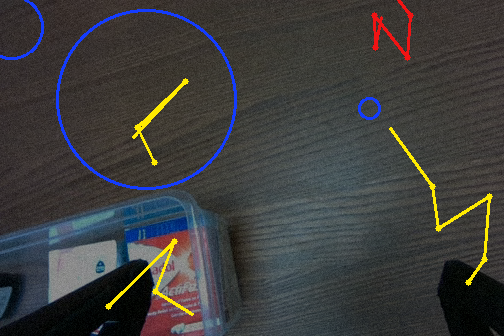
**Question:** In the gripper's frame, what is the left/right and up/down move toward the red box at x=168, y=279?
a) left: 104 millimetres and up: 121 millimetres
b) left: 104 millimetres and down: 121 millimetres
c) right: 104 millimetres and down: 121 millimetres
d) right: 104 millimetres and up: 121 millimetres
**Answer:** b

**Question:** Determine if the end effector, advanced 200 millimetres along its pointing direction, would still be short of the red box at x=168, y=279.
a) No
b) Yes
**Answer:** a

